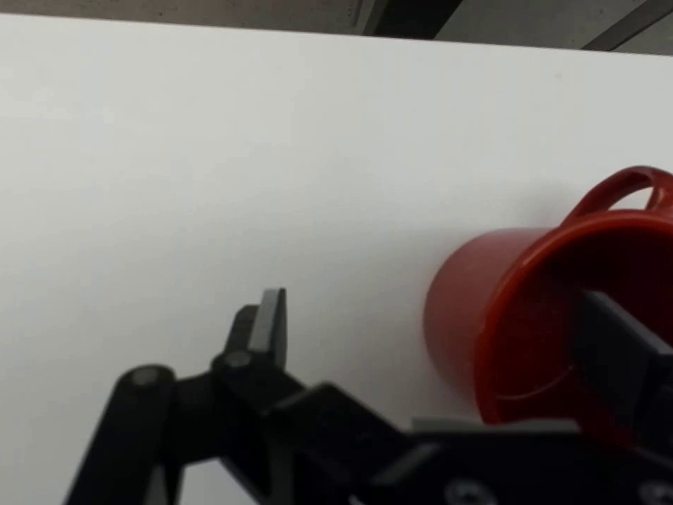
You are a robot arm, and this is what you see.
**Question:** distance camera the cup at (464, 301)
**Answer:** I'd say 0.183 m.

**Question:** How far into the scene is the spot at (403, 65), counting from the camera?
**Answer:** Looks like 0.231 m.

**Question:** The cup at (464, 301) and the spot at (663, 36): distance?
**Answer:** Estimated: 1.312 m.

**Question:** What's the camera depth reading for the spot at (449, 301)?
**Answer:** It's about 0.200 m away.

**Question:** What's the distance from my viewpoint to the spot at (467, 161)?
**Answer:** Maybe 0.234 m.

**Question:** quick q: the spot at (136, 273) under 0.33 m from the cam? Answer yes or no.
**Answer:** yes

